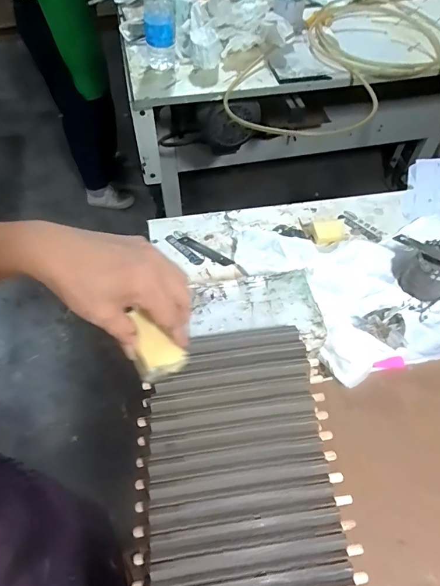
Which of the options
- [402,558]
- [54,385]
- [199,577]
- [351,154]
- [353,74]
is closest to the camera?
[199,577]

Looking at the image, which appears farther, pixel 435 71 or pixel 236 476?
pixel 435 71

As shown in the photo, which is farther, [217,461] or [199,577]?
[217,461]

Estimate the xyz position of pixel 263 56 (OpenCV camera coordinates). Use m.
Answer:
(0.109, -0.593, 0.969)

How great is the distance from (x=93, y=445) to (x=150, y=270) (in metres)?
1.231

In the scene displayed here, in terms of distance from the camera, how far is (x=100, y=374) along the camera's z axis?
149.0cm

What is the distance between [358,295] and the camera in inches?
22.77

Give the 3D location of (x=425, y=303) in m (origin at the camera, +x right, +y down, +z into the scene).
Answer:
(0.302, 0.016, 0.568)

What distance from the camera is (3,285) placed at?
1.662 m

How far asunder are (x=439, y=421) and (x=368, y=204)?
0.388 meters

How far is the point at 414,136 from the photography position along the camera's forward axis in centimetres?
168.0

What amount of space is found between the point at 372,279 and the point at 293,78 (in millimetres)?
592

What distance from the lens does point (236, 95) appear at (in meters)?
0.901

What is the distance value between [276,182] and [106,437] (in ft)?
5.216

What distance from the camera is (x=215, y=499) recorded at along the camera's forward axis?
0.320 meters

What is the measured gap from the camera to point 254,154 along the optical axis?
1.594 meters

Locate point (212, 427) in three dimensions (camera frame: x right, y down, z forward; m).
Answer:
(-0.007, 0.124, 0.355)

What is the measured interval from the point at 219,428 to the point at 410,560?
0.237m

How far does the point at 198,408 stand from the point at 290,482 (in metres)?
0.102

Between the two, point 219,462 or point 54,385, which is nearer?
point 219,462

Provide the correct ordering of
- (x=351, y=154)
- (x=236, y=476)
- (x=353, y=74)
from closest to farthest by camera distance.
(x=236, y=476), (x=353, y=74), (x=351, y=154)

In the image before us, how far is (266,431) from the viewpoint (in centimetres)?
35.2

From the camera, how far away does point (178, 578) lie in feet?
0.947
